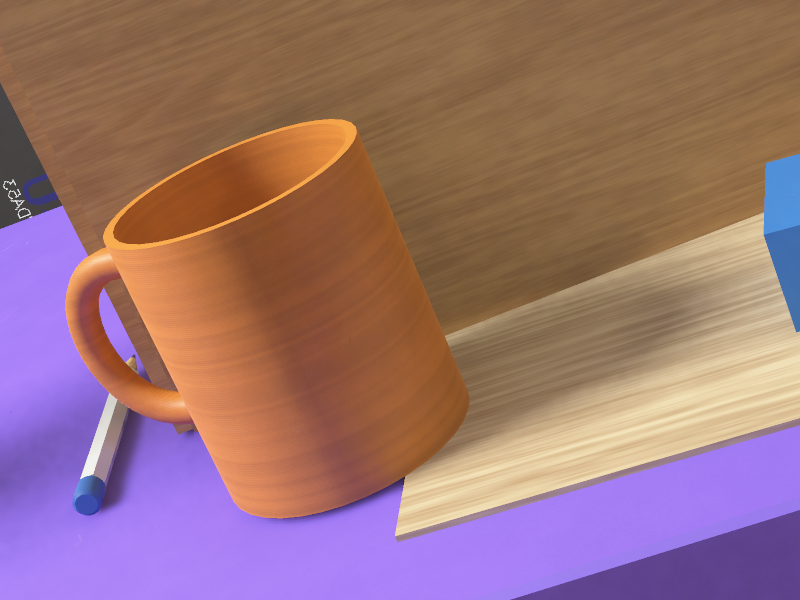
From this vantage point, how far off is the pencil at 102,454?
535 millimeters
how far away is the spot at pixel 595,241 from the camera in this shot
519 millimeters
Report the depth value at the spot at pixel 349,476.
448 millimeters
For this photo, is the spot at pixel 153,369 or the spot at pixel 426,467 closer to the camera?
The spot at pixel 426,467
Now find how far the spot at pixel 426,467 is from the mug at 279,321.
60 millimeters
Give the depth of the mug at 279,321 relative to the camera.
430 millimeters
